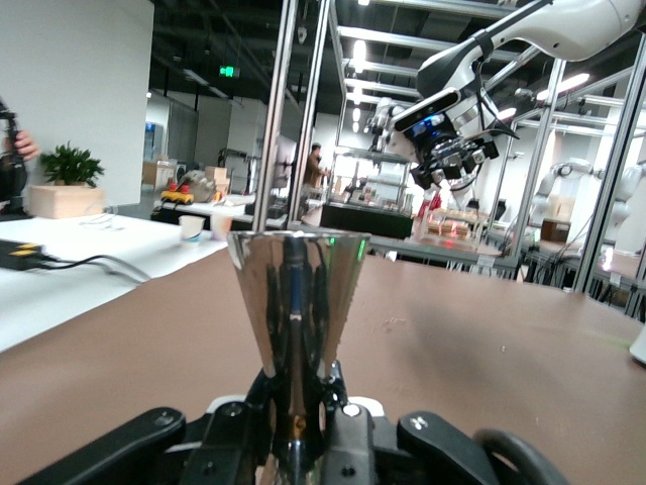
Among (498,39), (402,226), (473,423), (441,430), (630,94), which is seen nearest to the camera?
(441,430)

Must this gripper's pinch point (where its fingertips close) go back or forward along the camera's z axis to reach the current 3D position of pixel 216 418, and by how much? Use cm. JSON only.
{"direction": "back", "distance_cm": 5.0}

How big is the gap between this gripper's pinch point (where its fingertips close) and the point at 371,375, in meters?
0.39

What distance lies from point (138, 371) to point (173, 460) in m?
0.39

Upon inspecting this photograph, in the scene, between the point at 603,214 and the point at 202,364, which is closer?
the point at 202,364

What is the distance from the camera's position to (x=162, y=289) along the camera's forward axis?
0.72 m

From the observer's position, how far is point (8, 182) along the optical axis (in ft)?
3.79

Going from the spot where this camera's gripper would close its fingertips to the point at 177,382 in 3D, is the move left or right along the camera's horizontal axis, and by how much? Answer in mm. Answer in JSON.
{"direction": "left", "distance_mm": 157}

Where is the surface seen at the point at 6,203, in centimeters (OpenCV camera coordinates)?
(-93.5, -12.6, 113.5)

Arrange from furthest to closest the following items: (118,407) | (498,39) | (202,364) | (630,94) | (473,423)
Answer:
1. (630,94)
2. (498,39)
3. (202,364)
4. (473,423)
5. (118,407)

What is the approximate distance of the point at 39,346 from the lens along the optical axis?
0.46 m

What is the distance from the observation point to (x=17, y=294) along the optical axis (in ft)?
2.02

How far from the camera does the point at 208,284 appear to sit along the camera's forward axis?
79.6cm

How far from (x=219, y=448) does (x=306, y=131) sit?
196.9 cm

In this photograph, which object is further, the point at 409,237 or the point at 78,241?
the point at 409,237

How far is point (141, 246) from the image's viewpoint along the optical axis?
1.05 metres

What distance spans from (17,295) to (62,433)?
1.297ft

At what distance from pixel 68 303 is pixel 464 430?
60.4cm

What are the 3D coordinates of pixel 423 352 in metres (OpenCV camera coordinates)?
(0.159, 0.172, 0.636)

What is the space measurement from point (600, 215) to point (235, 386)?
1.37 m

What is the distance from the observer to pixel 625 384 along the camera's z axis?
631 millimetres

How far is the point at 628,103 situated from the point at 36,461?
5.482ft

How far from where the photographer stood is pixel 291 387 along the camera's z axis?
123 millimetres

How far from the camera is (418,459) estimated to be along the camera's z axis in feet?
0.34

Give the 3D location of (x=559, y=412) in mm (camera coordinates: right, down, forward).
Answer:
(306, 217, 507)

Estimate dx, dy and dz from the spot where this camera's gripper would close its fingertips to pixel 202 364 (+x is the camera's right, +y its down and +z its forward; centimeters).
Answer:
(-14.4, 8.4, 32.1)

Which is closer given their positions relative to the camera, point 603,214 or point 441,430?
point 441,430
